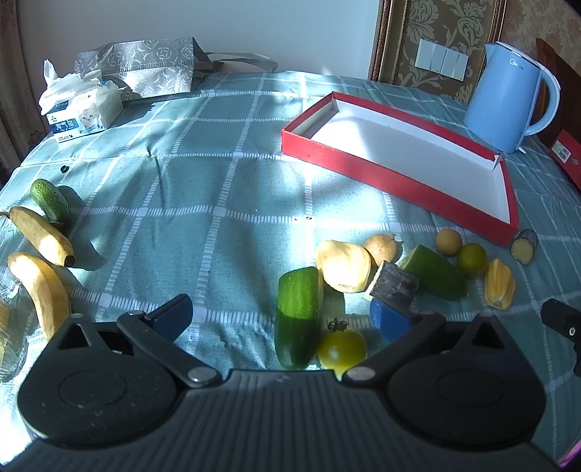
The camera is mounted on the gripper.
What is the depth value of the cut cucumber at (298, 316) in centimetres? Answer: 16.6 centimetres
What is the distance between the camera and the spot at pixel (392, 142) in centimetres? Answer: 36.9 centimetres
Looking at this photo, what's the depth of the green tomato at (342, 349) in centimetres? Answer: 15.5 centimetres
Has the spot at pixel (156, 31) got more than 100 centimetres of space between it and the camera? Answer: Nope
